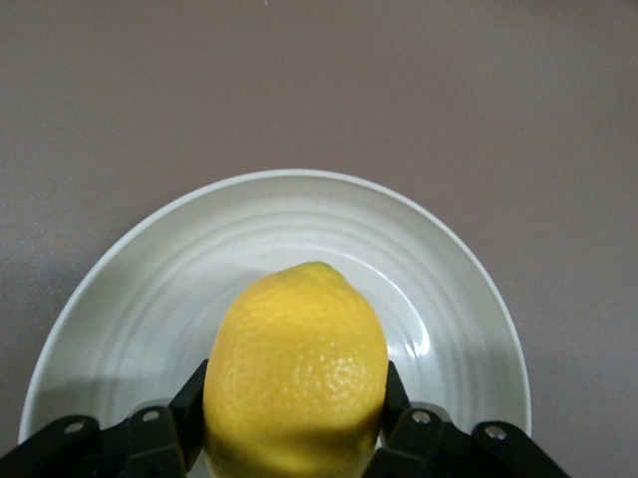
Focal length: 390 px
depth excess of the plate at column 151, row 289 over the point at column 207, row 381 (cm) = 3.0
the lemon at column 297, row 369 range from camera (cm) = 11.1
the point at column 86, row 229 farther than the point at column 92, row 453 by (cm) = 6.2
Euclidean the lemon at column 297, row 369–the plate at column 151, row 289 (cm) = 7.6
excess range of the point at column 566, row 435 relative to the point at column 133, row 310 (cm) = 5.3
